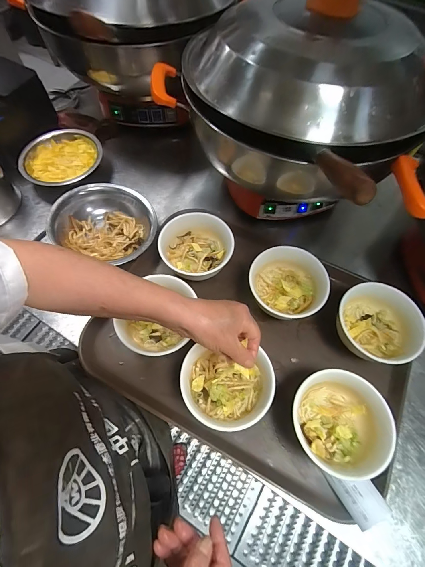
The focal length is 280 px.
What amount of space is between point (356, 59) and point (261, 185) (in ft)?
0.64

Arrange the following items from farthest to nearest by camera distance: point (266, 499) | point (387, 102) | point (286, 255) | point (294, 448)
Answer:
point (266, 499) → point (286, 255) → point (294, 448) → point (387, 102)

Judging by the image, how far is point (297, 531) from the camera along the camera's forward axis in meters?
1.04

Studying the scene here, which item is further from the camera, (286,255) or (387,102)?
(286,255)

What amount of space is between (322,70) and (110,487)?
1.679 ft

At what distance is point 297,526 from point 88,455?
1.18m

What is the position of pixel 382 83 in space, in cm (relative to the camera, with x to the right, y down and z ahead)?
(21.1, -24.9, 35.3)

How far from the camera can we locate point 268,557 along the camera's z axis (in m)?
1.01

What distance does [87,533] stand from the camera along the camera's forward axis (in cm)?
19.4

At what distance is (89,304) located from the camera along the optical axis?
0.30 m

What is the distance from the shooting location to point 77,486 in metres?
0.21

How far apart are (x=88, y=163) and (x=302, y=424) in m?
0.67

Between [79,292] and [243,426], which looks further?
[243,426]

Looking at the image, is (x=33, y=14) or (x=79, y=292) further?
(x=33, y=14)

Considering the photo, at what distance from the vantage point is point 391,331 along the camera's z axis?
47.0 cm

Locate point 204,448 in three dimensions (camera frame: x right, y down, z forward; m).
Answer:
(-0.033, 0.661, 1.140)

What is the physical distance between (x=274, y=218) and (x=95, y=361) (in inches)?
17.34

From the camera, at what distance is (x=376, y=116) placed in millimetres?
367

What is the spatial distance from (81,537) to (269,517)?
3.814 feet

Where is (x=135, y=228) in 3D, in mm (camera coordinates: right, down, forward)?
(-158, -112, 583)

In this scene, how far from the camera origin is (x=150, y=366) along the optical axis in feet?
1.55

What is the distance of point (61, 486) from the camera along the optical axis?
0.607 ft

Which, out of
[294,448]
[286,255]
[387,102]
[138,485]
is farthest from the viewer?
[286,255]
